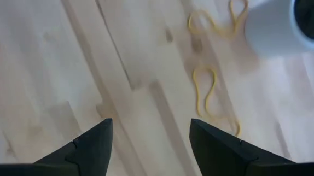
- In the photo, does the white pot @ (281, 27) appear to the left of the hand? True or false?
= False
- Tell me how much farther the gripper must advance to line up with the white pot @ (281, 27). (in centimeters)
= 15.7
